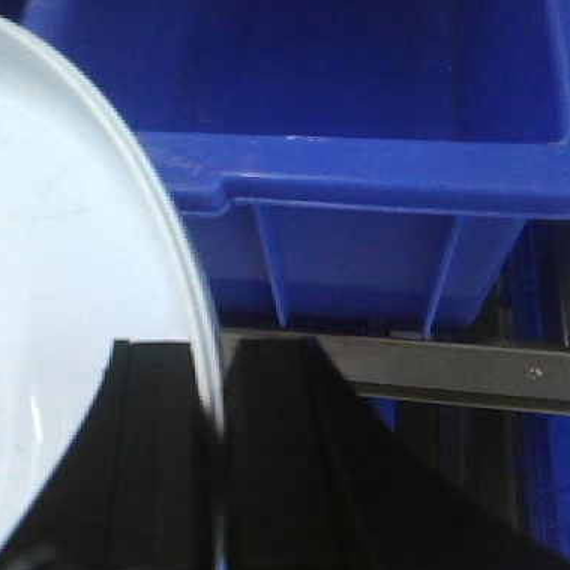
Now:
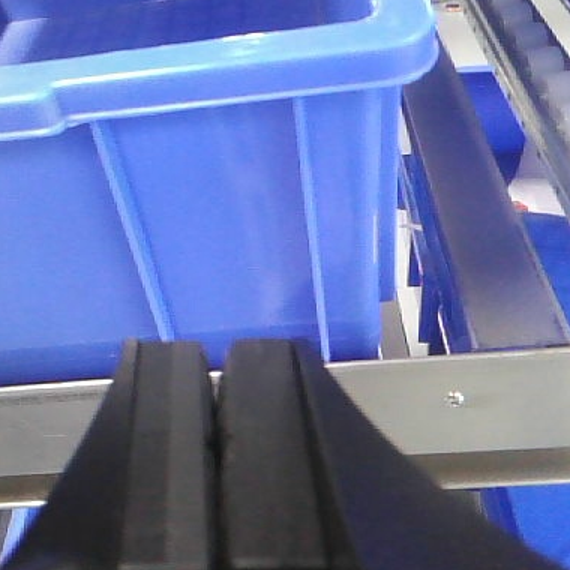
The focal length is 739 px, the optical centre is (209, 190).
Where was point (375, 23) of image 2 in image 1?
[564, 153]
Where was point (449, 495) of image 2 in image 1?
on the gripper
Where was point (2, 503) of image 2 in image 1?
hidden
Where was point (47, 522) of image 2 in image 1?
on the gripper
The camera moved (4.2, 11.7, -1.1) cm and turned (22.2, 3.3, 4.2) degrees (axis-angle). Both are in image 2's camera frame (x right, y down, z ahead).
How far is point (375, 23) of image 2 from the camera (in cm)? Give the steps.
Match in image 1: (564, 153)
Lens distortion: small
Corrected for the turn = (564, 153) rotated by (-22.2, -3.3, -4.2) degrees = (536, 420)
Shift in y = 420 - 23 = 397 px
Pixels from centre = 420 - 190 = 230 px
Depth = (focal length × move down - pixels from centre × move ahead) / shift = (739 × 11.7 - 230 × (-1.1)) / 397 = (8646.3 - (-253)) / 397 = 8899.3 / 397 = 22.4 cm
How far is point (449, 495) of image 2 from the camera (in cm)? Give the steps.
Match in image 1: it moves with the camera, so can't triangulate
Estimated depth ≈ 7.5 cm
